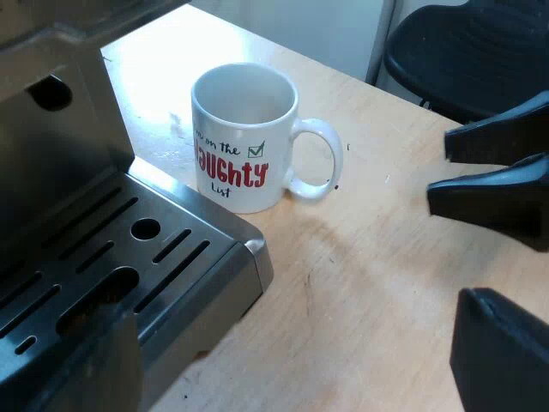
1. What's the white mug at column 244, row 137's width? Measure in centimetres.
10.8 centimetres or so.
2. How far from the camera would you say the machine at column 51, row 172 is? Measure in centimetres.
Around 32.8 centimetres.
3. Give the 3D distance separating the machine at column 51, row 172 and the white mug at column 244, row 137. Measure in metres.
The distance is about 0.128 metres.
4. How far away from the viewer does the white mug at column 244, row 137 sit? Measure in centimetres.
Somewhere near 36.9 centimetres.
